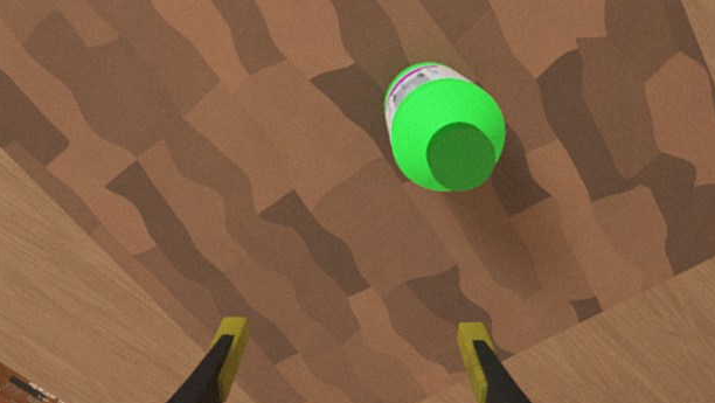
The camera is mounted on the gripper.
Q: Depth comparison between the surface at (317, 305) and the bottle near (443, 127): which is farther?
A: the surface at (317, 305)
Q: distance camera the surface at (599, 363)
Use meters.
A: ~0.417 meters
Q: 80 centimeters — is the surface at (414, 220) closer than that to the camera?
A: yes
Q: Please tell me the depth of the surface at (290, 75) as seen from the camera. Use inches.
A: ~12.8 inches
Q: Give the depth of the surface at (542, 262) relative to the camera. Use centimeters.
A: ~37.8 centimeters
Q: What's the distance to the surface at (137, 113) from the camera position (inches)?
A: ~13.2 inches
